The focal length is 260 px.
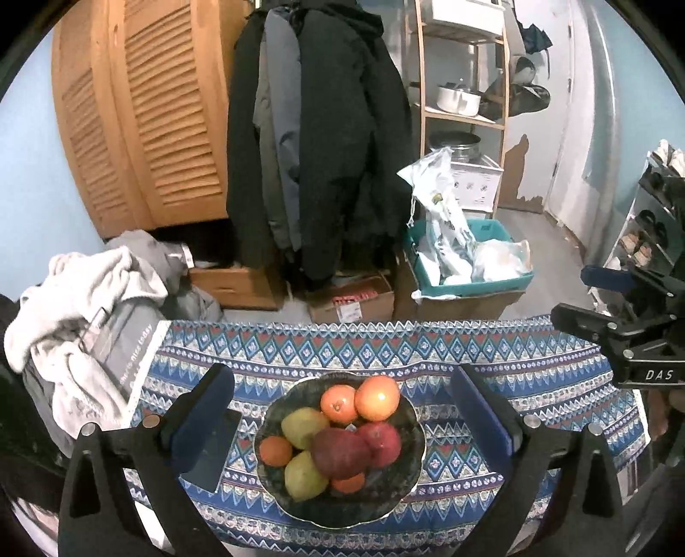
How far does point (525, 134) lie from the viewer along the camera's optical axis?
1152mm

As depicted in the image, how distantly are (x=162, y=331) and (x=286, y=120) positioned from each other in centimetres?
52.5

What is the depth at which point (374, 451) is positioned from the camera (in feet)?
0.960

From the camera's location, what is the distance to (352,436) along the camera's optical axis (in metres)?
0.282

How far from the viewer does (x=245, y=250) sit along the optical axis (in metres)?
0.668

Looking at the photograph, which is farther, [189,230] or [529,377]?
[189,230]

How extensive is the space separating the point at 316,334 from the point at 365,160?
1.283 ft

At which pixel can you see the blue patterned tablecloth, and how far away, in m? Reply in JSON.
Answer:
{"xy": [471, 345], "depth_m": 0.441}

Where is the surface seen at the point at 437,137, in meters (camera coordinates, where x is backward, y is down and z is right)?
(-0.798, -0.554, 0.354)

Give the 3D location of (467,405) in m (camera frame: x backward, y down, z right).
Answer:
(-0.088, 0.046, 0.050)

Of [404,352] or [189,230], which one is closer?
[404,352]

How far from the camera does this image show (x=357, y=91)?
1.455 ft

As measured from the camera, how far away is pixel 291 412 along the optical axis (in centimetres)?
35.2

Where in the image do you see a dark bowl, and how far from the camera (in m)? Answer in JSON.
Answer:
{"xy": [411, 484], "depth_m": 0.258}

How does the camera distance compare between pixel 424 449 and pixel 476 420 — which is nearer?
pixel 476 420

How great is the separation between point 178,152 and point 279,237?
0.391 metres

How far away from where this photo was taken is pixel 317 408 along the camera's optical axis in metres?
0.374

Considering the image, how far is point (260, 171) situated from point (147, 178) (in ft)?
1.387

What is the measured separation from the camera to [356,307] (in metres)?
0.814

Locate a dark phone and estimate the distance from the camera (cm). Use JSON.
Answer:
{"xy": [210, 454], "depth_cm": 32.6}
